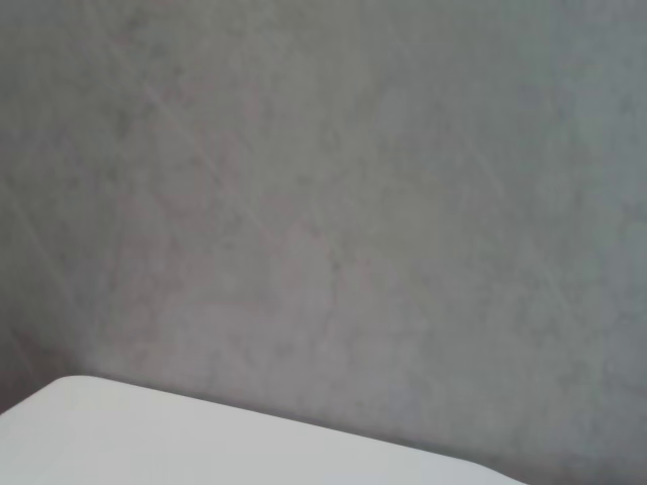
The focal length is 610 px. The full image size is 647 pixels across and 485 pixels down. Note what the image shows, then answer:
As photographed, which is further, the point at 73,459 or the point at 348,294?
the point at 348,294

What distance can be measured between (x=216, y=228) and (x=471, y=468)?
30.3 cm

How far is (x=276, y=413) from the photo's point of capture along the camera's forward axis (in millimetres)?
568

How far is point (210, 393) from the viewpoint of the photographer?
0.57m

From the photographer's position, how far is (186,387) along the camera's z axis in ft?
1.90

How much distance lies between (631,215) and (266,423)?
1.182 feet

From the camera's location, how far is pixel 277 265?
1.822 ft

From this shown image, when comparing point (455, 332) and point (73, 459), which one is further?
point (455, 332)

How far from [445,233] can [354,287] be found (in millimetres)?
93

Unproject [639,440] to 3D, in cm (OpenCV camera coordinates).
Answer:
(29.0, 17.5, 55.8)

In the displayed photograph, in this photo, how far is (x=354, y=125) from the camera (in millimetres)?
535

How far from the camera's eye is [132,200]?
22.01 inches

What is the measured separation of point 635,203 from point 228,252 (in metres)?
0.36

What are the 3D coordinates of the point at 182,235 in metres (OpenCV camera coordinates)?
(-0.122, -0.008, 0.559)

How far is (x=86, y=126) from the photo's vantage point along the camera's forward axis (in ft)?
1.82

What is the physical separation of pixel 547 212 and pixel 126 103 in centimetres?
38.0

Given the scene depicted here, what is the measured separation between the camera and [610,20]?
20.30 inches

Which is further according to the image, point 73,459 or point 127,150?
point 127,150

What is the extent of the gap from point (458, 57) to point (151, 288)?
340 mm

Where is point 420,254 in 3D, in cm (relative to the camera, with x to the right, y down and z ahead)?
(9.2, 0.8, 54.6)

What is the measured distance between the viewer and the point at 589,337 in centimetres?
54.8
